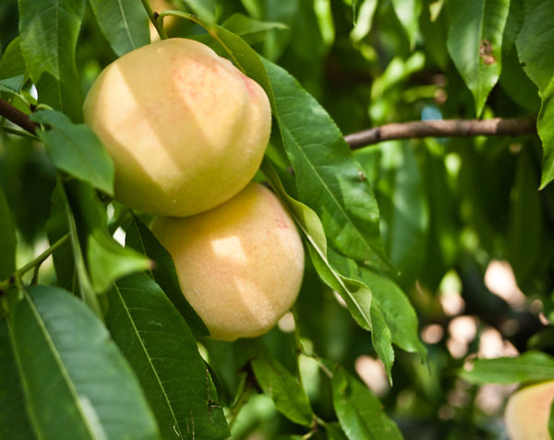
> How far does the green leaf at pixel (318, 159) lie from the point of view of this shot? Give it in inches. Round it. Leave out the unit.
15
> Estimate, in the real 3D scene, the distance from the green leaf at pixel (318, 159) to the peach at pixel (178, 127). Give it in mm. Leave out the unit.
77
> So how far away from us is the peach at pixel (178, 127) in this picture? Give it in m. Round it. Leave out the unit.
0.33
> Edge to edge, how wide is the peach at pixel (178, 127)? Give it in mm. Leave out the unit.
63
